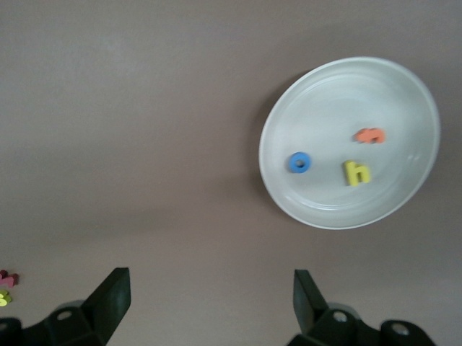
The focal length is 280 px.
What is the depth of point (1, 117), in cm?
33.2
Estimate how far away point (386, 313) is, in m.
0.42
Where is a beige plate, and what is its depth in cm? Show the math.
Position in the image: (289, 108)
Opposite edges: (264, 185), (434, 101)
Span in pixels = √((434 - 264)² + (185 - 101)²) = 190 px
Physical span ≈ 20.1 cm
Distance from the camera = focal length × physical span / span in pixels = 280 × 20.1 / 190 = 29.6 cm
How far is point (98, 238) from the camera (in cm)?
38.5
